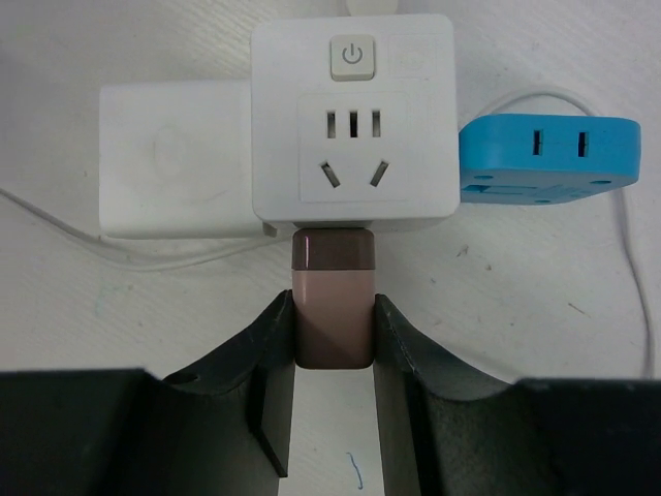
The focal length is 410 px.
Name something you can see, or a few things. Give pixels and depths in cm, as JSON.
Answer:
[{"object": "white charger", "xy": [176, 160], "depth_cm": 13.3}, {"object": "brown-pink plug", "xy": [332, 279], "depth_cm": 12.5}, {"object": "blue plug", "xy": [547, 160], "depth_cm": 11.2}, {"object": "white cube socket", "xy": [353, 145], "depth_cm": 11.2}]

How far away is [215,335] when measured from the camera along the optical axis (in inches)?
8.47

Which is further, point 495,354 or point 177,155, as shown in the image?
point 495,354

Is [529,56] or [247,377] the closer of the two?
[247,377]

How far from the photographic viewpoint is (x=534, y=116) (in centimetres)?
11.1

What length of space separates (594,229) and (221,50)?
194 mm

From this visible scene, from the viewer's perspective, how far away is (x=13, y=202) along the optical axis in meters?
0.21

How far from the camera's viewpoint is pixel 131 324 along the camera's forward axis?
0.22m

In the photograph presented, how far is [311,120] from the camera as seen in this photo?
0.11 metres

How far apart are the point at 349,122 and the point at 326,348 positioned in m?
0.07

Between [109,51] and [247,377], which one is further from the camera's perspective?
[109,51]

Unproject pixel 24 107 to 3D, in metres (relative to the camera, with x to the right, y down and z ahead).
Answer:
(-0.156, -0.073, 0.199)

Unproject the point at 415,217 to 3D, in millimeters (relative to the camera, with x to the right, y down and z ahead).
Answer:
(21, -10, 112)

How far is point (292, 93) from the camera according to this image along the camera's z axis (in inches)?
4.47

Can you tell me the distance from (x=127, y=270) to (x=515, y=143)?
0.19m

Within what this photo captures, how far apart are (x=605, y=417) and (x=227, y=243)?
0.622 ft

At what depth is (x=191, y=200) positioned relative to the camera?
13.3cm

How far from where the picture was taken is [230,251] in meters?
0.20
